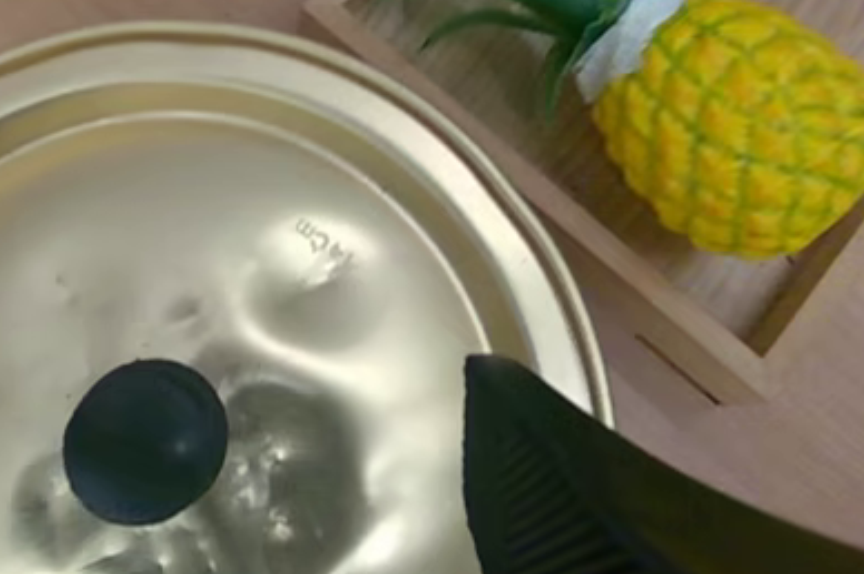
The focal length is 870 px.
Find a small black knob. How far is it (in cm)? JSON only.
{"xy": [145, 437], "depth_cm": 13.6}
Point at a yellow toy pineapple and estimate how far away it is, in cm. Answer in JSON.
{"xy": [733, 114], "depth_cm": 19.8}
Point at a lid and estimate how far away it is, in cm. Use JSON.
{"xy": [230, 203], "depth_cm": 17.9}
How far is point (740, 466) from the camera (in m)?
0.239
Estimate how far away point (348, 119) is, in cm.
18.3
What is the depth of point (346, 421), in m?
0.166
